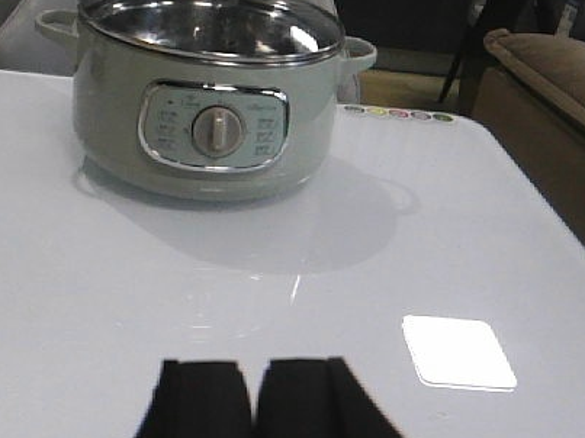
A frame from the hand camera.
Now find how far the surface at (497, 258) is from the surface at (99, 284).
My estimate is 33.6 centimeters.
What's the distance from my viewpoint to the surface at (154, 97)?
That's 54.9 centimeters.
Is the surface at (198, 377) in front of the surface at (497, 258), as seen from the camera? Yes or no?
Yes
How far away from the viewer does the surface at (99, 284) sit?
50.5 centimeters or so.
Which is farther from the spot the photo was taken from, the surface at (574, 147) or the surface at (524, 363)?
The surface at (574, 147), by depth.
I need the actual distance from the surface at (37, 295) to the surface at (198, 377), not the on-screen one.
I get 41.1 centimeters.
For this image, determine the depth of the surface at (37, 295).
The surface at (37, 295) sits about 48.4 centimeters away.
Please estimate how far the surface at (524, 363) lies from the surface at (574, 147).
Roughly 95.7 centimeters in a straight line.
